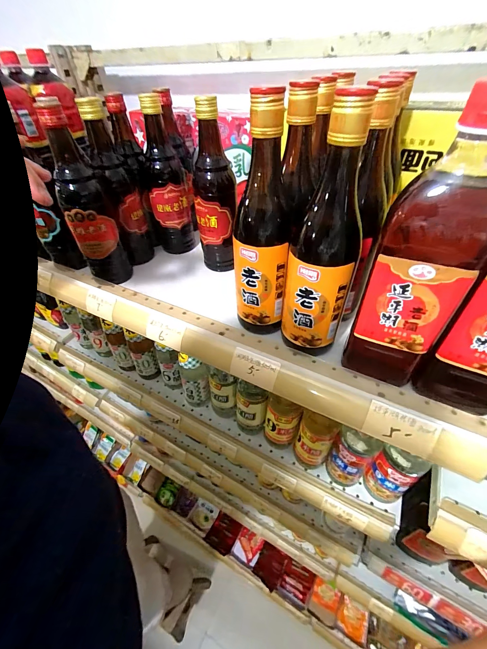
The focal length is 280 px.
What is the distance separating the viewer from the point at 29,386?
0.290 meters

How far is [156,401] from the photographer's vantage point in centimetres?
66.4

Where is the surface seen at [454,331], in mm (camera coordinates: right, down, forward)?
(184, 6, 244)

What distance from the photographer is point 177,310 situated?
425 millimetres

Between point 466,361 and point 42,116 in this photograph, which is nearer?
point 466,361

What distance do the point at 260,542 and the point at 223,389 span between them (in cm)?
109.3

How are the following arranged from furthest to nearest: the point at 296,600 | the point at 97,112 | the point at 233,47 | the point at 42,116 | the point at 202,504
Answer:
the point at 202,504
the point at 296,600
the point at 233,47
the point at 97,112
the point at 42,116

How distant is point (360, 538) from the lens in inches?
27.26

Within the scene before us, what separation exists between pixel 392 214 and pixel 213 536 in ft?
4.656

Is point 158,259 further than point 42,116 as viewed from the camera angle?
Yes

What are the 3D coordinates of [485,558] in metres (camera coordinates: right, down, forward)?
(0.300, 0.290, 0.346)

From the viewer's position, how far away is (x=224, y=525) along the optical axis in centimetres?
125.4

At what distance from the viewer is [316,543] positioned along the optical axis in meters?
0.707

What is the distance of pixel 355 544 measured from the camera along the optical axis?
68.6cm

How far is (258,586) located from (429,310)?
148.7cm

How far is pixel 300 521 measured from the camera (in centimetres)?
72.5

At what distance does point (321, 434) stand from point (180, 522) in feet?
4.110

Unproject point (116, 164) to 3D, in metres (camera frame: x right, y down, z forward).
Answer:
(-0.187, -0.237, 0.413)

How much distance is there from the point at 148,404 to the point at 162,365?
4.63 inches

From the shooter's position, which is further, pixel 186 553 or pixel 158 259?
pixel 186 553

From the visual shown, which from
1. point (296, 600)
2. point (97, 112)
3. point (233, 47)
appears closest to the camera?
point (97, 112)

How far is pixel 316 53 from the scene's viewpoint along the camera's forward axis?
42.1 cm

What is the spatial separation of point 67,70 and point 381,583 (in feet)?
5.051
